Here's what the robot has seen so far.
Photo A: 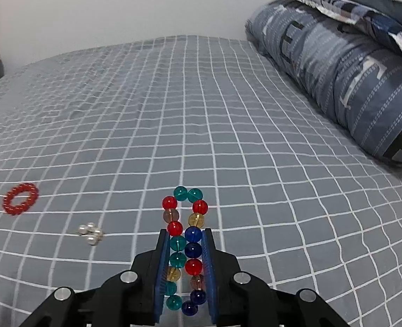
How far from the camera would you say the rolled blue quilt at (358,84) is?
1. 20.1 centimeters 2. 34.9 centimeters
2. 34.9 centimeters
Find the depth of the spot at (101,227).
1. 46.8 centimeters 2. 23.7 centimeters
2. 23.7 centimeters
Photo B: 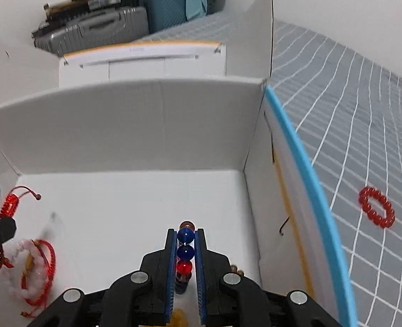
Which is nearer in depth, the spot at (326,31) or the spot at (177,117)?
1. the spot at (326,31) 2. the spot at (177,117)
2. the spot at (177,117)
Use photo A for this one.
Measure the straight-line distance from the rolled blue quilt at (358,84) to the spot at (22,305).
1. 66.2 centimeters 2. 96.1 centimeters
1. 66.2 centimeters
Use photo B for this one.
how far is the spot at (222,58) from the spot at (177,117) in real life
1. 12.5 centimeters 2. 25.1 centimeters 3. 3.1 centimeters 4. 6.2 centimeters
2. 25.1 centimeters
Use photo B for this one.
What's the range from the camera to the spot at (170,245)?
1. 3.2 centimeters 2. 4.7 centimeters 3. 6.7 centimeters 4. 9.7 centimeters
4. 9.7 centimeters
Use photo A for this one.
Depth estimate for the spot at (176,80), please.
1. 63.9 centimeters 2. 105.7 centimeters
1. 63.9 centimeters
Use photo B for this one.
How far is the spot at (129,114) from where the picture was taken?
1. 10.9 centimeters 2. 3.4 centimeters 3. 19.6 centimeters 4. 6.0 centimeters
3. 19.6 centimeters
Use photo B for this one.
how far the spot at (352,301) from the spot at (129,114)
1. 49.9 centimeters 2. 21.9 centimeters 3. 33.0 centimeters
2. 21.9 centimeters
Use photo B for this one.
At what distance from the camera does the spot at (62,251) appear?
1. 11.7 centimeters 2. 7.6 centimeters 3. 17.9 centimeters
3. 17.9 centimeters
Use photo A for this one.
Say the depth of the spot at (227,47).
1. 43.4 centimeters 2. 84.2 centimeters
2. 84.2 centimeters
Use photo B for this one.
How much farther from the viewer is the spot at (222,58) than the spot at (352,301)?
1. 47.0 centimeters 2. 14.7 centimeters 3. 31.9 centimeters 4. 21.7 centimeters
3. 31.9 centimeters
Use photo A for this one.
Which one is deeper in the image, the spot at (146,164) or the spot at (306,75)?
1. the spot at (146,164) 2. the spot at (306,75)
2. the spot at (306,75)
